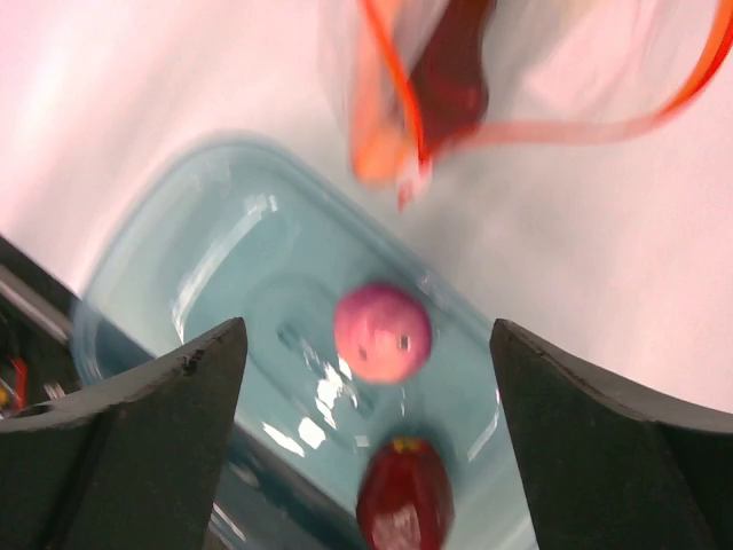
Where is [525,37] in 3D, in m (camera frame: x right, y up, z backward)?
(0.123, 0.187, -0.352)

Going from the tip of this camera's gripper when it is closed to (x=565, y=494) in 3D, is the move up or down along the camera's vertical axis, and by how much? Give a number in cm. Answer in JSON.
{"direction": "down", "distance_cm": 3.0}

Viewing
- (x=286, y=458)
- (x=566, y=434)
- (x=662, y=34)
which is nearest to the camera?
(x=566, y=434)

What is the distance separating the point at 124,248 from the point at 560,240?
387mm

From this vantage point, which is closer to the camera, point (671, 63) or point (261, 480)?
point (671, 63)

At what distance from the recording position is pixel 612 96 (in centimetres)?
33.8

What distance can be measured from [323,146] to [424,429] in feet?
0.839

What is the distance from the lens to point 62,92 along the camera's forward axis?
0.437m

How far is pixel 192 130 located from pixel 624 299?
0.395 meters

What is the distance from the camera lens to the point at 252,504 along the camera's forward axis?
0.412 meters

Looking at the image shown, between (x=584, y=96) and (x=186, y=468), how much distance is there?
0.366 m

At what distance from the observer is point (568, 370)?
9.9 centimetres

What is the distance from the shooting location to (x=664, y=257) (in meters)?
0.342

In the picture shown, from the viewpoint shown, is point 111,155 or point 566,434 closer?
point 566,434

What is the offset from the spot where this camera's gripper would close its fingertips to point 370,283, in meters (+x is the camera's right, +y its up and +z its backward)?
(0.002, 0.009, -0.229)

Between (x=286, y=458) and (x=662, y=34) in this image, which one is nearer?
(x=662, y=34)

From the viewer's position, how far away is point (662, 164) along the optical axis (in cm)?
33.7

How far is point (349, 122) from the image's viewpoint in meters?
0.373

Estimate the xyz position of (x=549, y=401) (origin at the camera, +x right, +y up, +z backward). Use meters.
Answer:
(0.041, -0.029, -0.102)

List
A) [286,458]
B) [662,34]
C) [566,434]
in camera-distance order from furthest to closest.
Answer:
1. [286,458]
2. [662,34]
3. [566,434]

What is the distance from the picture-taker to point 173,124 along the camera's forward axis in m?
0.410

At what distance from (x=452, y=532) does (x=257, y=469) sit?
183 millimetres

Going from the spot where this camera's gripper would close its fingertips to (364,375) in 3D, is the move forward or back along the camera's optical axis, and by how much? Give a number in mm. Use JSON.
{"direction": "forward", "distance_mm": 179}

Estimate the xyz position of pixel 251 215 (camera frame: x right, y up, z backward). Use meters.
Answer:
(-0.103, 0.051, -0.394)

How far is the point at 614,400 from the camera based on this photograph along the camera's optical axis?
3.22 inches

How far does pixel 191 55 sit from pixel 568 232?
0.360 metres

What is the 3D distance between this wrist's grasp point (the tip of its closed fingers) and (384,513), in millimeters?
223
